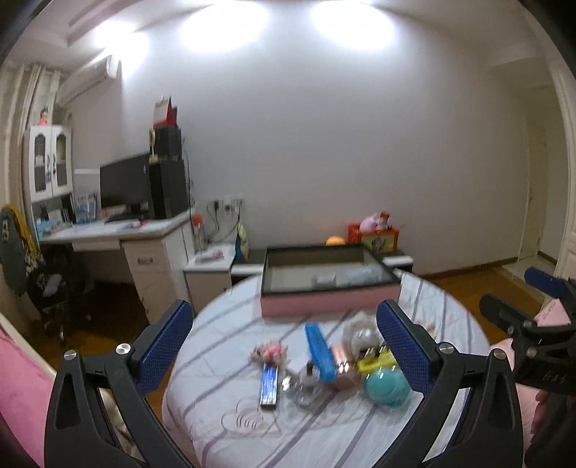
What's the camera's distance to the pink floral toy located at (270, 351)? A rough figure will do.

28cm.

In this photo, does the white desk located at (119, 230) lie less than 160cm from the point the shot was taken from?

Yes.

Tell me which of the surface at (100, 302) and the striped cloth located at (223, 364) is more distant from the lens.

The surface at (100, 302).

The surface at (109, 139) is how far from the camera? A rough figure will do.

131cm.

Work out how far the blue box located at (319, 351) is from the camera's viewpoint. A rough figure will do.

25cm.

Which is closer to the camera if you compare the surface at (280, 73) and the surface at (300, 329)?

The surface at (300, 329).

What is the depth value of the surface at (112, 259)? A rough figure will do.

168cm.

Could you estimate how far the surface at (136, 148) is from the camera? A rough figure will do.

136cm.

